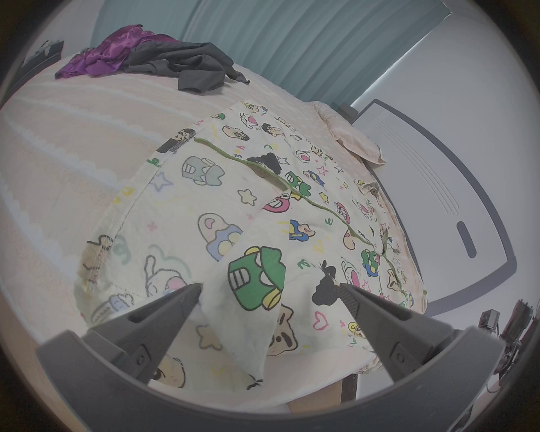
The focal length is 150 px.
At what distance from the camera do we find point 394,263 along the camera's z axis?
11.38 inches

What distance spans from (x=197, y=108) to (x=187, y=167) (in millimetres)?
153

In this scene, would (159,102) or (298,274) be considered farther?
(159,102)

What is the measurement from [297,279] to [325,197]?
0.513ft

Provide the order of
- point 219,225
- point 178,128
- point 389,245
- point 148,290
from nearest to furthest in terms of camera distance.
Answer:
1. point 148,290
2. point 219,225
3. point 178,128
4. point 389,245

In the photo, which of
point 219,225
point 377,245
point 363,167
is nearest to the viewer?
point 219,225

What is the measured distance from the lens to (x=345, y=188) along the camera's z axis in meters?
0.34

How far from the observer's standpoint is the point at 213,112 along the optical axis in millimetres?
212

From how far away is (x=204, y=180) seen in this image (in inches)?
5.48

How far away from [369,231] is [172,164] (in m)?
0.37

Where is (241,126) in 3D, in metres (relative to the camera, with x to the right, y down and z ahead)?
(-0.050, -0.159, 0.231)

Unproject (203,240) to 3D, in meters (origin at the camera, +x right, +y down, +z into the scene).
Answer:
(-0.051, 0.019, 0.105)

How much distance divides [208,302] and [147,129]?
0.658 ft

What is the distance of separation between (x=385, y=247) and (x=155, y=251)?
39.9 cm

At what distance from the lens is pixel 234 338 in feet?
0.26

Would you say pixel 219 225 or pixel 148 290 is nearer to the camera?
pixel 148 290

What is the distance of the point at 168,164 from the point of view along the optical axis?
0.407 ft

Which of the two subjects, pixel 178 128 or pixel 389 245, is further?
pixel 389 245

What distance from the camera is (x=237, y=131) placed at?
212mm

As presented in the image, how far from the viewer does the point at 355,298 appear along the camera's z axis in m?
0.07

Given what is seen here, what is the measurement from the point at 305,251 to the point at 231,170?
0.13 meters

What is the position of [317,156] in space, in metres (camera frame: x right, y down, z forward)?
(0.115, -0.145, 0.330)

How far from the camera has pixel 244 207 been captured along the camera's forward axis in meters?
0.14
